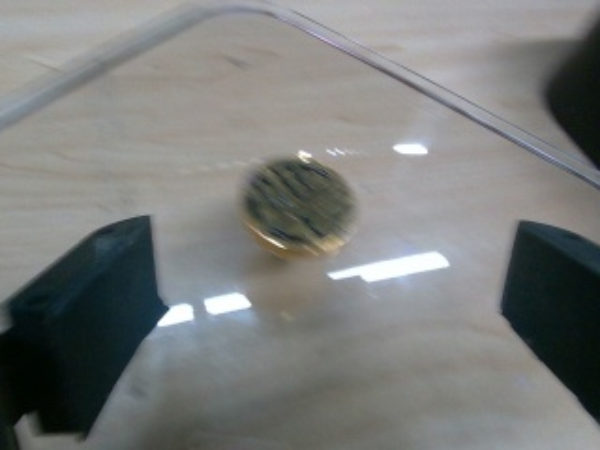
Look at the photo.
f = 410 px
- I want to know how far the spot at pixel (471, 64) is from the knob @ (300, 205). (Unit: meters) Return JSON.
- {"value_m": 0.171}
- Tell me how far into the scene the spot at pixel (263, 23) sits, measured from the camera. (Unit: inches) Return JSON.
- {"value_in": 8.7}
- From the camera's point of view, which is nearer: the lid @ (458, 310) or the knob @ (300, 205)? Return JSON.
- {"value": "knob"}
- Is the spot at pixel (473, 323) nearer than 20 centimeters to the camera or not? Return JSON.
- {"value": true}
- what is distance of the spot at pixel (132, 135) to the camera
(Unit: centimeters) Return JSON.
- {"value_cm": 16.4}
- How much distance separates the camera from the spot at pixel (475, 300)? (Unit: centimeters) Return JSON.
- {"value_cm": 14.5}
